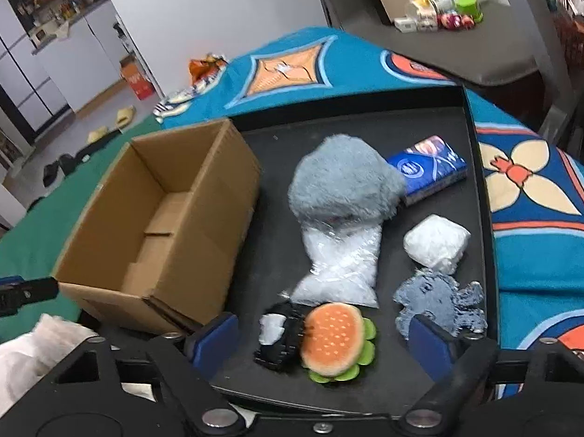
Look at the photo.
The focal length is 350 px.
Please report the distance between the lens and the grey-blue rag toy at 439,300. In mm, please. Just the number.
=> 244
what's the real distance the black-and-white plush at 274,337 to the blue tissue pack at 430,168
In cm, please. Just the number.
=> 20.2
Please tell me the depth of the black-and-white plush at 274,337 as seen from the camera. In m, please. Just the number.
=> 0.251
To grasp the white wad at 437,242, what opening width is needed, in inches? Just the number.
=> 1.8
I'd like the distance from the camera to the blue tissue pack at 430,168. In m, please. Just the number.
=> 0.308
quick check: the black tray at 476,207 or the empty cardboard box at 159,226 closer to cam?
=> black tray
